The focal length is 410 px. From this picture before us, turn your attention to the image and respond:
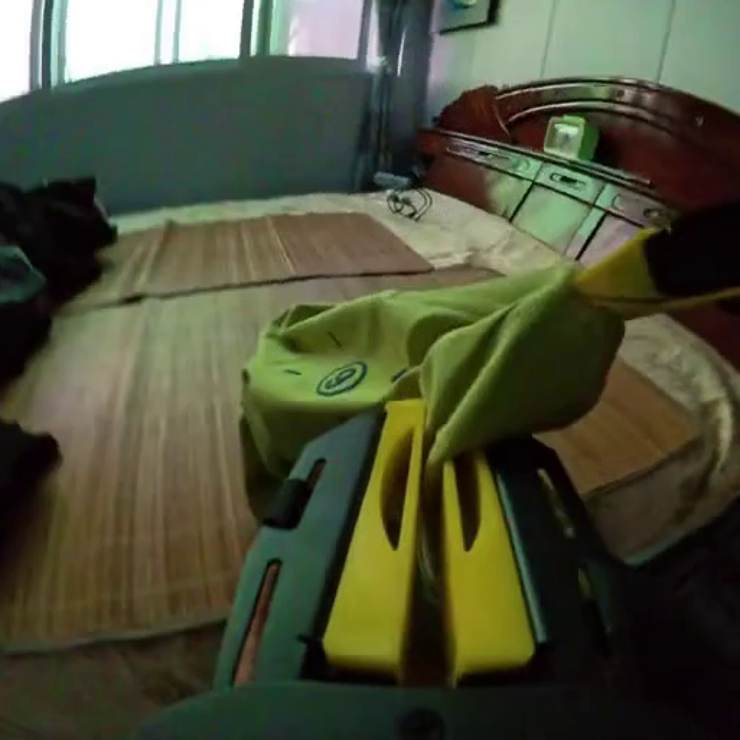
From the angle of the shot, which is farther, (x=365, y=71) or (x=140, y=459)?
(x=365, y=71)

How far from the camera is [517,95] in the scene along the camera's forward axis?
6.055 ft

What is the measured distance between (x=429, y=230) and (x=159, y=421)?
146.3cm

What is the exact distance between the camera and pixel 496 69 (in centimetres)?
200.6

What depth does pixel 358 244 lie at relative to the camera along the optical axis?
154.4cm

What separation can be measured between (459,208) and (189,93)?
2.079 metres

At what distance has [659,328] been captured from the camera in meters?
0.956

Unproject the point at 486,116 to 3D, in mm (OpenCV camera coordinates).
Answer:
(650, -1549, 2124)

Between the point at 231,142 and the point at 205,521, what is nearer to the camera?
the point at 205,521

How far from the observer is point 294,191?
2.903 m

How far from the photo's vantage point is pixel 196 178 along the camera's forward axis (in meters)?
2.595

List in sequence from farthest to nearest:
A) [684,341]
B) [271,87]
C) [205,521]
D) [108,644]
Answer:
1. [271,87]
2. [684,341]
3. [205,521]
4. [108,644]

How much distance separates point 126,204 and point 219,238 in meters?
1.582

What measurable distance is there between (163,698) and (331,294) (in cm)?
98.3

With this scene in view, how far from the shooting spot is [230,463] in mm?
607

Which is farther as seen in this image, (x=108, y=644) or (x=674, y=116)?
(x=674, y=116)

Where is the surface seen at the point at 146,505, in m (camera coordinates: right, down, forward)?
(-0.332, 0.187, 0.525)

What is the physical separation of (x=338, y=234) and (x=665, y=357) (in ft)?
4.219

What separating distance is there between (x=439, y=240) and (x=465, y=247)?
136 mm

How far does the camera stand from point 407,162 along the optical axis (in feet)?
9.599

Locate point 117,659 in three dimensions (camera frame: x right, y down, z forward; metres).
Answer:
(-0.312, 0.324, 0.349)

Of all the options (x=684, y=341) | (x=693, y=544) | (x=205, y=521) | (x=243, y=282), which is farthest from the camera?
(x=243, y=282)

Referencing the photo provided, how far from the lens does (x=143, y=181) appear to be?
245.0 centimetres
